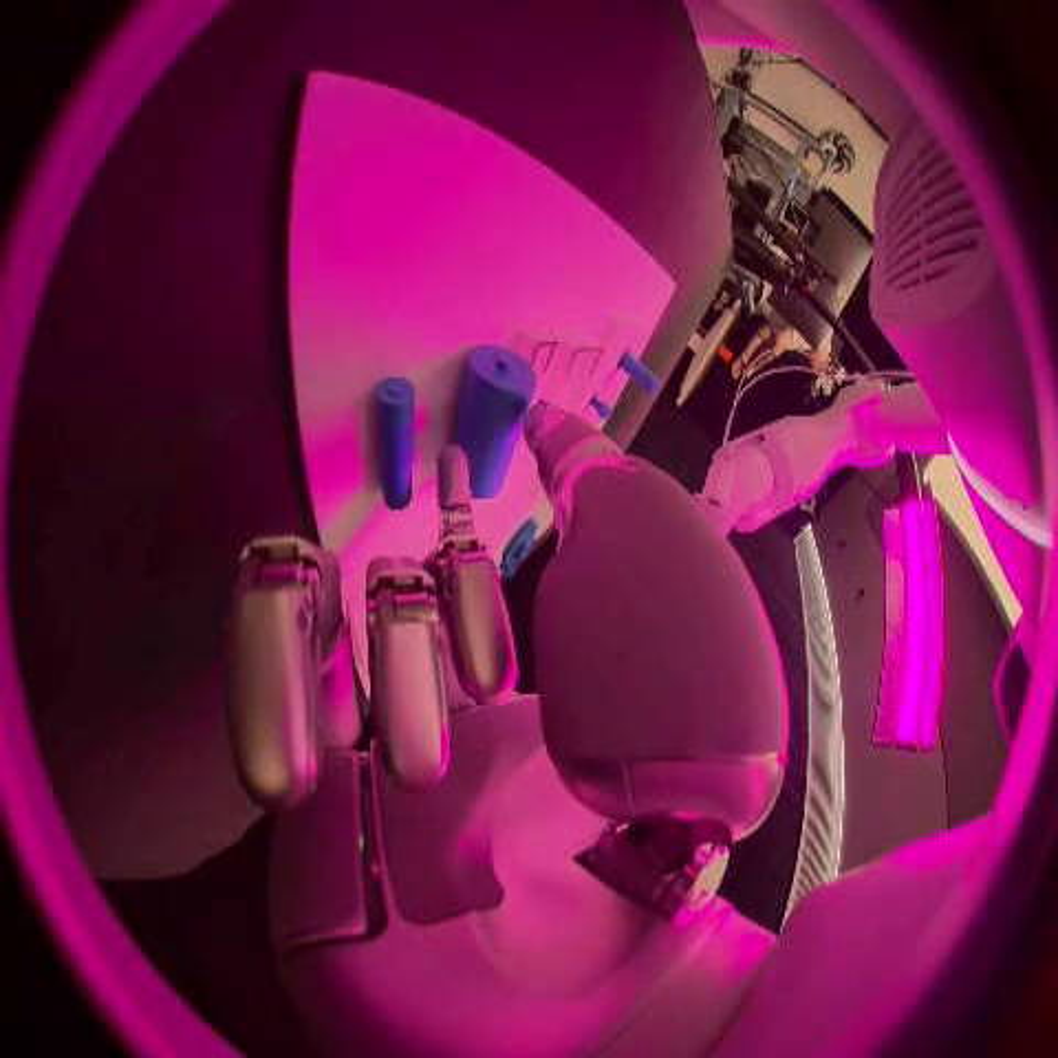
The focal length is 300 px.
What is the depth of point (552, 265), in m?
0.131
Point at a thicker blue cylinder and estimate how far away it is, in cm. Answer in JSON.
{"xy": [492, 417], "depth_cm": 13.1}
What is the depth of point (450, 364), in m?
0.125
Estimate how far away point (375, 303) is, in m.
0.080
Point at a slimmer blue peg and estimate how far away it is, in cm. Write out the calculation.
Pixel: (395, 439)
Edge pixels: (393, 378), (393, 510)
Apparent span = 510 - 378 = 132 px
True span ≈ 4.8 cm
Distance = focal length × true span / apparent span = 300 × 4.8 / 132 = 10.9 cm
